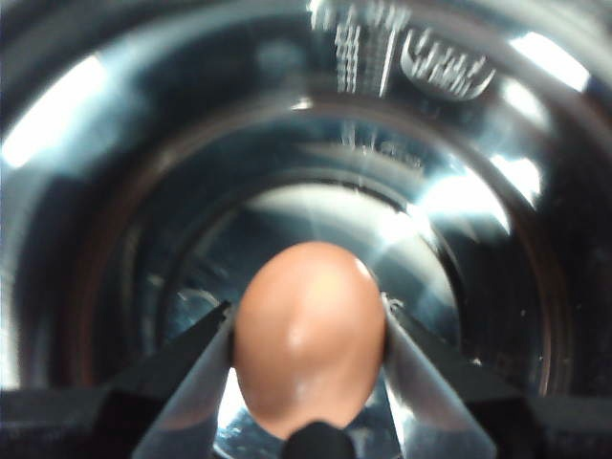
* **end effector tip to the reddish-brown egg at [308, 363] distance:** 2 centimetres
